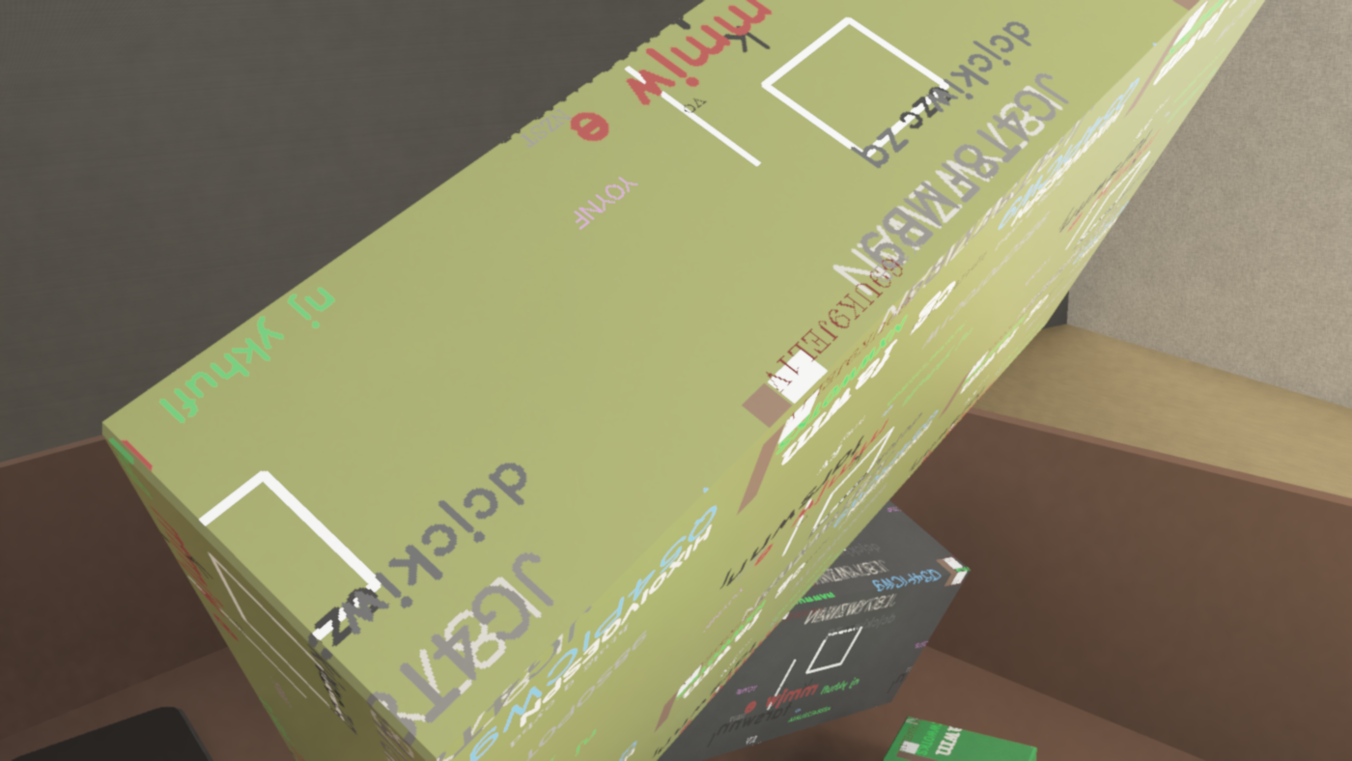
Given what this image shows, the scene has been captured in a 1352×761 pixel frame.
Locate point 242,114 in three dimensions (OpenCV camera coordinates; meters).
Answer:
(-0.886, -0.544, 2.446)

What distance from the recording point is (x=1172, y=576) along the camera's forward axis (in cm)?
44.8

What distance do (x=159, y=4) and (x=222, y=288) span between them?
0.572 meters

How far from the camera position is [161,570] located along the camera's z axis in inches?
21.36

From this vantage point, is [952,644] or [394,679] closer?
[394,679]

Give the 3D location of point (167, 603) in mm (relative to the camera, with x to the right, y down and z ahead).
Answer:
(-233, 102, 547)

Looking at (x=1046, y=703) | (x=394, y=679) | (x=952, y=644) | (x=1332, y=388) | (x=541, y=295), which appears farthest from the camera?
(x=1332, y=388)

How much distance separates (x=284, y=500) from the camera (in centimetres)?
13.3

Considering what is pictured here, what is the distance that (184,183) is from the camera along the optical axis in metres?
2.430

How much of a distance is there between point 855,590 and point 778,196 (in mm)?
263

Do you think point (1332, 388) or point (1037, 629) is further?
point (1332, 388)

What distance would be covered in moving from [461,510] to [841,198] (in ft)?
0.228

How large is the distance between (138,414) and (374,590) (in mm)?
35

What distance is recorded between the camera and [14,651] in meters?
0.504

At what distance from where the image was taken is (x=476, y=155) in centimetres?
268.9

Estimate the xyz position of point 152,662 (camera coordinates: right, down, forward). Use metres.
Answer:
(-0.240, 0.129, 0.548)

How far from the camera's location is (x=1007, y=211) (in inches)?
7.20

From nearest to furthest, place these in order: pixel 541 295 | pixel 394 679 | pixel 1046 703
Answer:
pixel 394 679
pixel 541 295
pixel 1046 703

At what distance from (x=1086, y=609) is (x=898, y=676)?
0.268ft

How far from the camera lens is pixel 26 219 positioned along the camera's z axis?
2.318m

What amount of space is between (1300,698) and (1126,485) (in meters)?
0.094

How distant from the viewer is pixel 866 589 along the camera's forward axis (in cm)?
40.9
